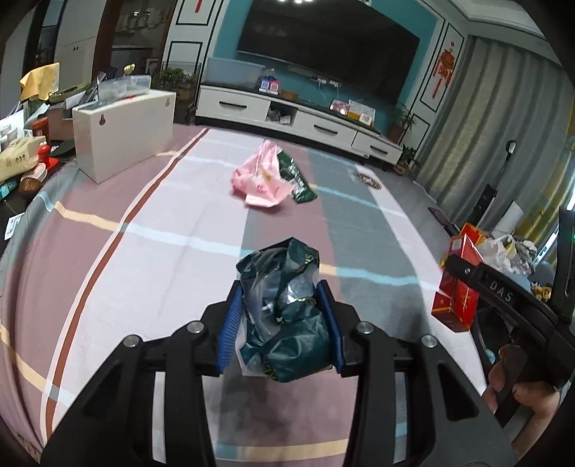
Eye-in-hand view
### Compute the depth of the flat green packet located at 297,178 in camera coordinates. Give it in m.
0.380 m

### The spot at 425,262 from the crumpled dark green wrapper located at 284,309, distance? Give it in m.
0.381 m

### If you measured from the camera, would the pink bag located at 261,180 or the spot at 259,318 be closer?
The spot at 259,318

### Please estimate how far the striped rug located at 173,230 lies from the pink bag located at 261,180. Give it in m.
0.141 m

